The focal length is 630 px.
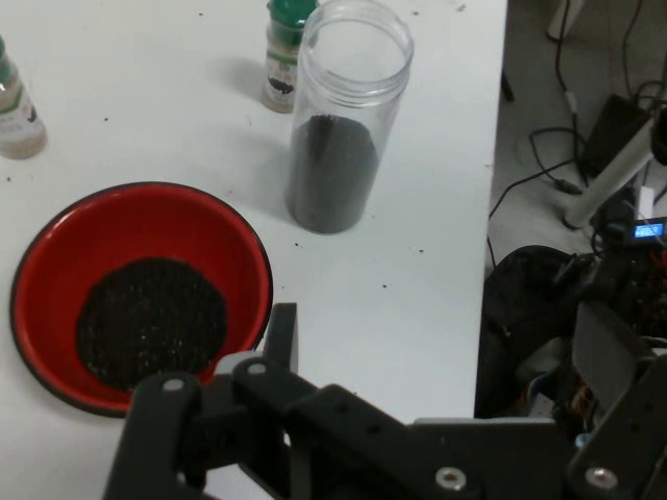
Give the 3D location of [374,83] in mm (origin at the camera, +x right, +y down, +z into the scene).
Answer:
(22, -90, 342)

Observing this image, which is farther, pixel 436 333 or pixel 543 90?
pixel 543 90

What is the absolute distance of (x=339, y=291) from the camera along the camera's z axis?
473mm

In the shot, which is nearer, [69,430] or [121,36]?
[69,430]

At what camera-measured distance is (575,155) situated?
4.056 feet

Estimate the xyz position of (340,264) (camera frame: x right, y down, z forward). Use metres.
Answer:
(0.005, 0.011, 0.483)

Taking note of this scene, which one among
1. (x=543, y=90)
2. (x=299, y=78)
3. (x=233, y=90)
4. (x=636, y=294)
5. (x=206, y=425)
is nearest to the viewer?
(x=206, y=425)

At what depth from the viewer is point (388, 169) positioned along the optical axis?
0.525m

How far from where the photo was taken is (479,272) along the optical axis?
493 mm

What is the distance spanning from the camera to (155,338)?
42.2 centimetres

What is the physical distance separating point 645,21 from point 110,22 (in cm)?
126.7

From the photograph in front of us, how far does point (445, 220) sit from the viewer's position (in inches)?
20.05

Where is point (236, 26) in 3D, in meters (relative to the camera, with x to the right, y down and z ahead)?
(-0.088, -0.200, 0.570)

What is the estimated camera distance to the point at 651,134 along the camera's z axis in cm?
72.1

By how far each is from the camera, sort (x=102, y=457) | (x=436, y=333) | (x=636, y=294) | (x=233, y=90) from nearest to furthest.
1. (x=102, y=457)
2. (x=436, y=333)
3. (x=233, y=90)
4. (x=636, y=294)

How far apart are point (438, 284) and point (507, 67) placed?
96.1cm

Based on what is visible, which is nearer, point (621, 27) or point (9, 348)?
point (9, 348)

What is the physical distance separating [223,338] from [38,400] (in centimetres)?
12.3

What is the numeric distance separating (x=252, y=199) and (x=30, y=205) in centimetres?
16.3

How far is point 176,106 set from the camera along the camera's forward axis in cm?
52.6

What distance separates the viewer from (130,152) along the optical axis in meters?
0.503

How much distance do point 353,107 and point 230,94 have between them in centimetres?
21.5

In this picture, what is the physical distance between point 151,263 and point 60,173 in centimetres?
11.1
